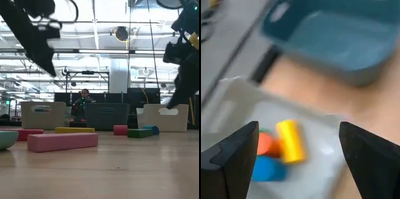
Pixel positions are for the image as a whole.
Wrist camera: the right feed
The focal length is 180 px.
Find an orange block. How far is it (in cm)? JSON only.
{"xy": [265, 144], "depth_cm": 23.3}
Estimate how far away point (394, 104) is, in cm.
24.6
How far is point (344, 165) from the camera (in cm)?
24.3
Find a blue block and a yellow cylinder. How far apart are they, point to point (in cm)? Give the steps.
Blue block: pixel (268, 169), depth ≈ 22.0 cm
Yellow cylinder: pixel (290, 141), depth ≈ 25.3 cm
Gap in the image plane ≈ 3.9 cm
Depth gap = 25.3 − 22.0 = 3.3 cm
Total distance = √(gap in the image plane² + depth gap²) = √(3.9² + 3.3²) = 5.1 cm
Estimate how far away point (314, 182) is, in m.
0.249
